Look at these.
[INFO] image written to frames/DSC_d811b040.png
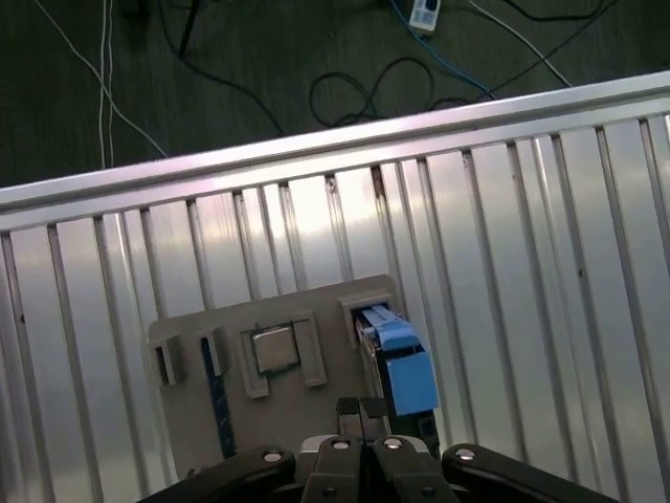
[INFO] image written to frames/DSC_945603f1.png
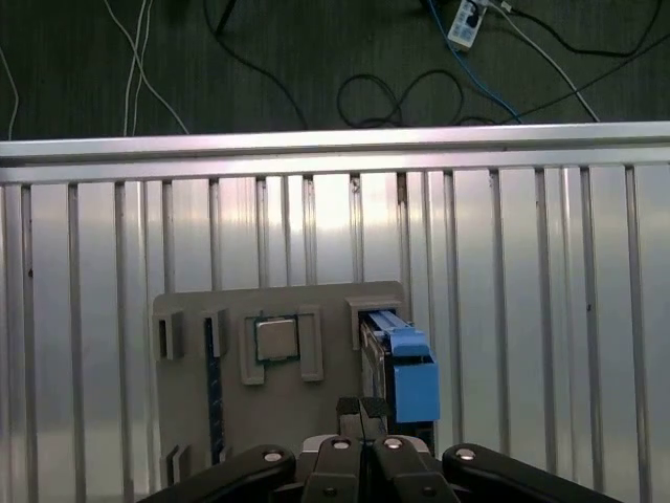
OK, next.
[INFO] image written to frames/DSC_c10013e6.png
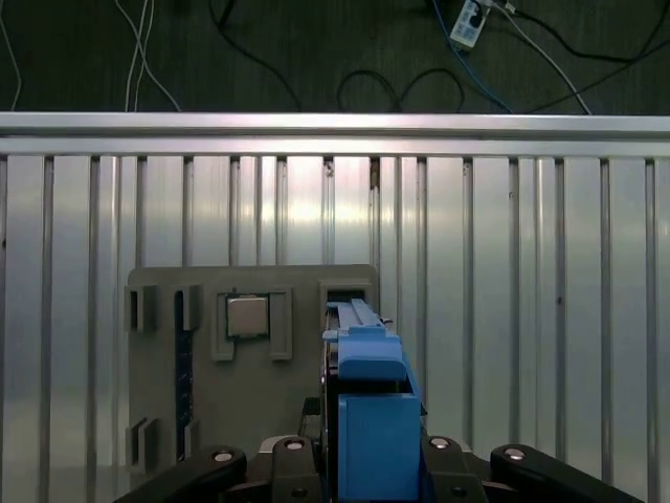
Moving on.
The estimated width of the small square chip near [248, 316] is 1.3 inches.
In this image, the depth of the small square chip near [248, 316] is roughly 13.2 inches.
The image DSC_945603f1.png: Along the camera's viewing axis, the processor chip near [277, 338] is 13.0 inches out.
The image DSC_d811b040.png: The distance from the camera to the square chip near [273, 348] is 13.0 inches.
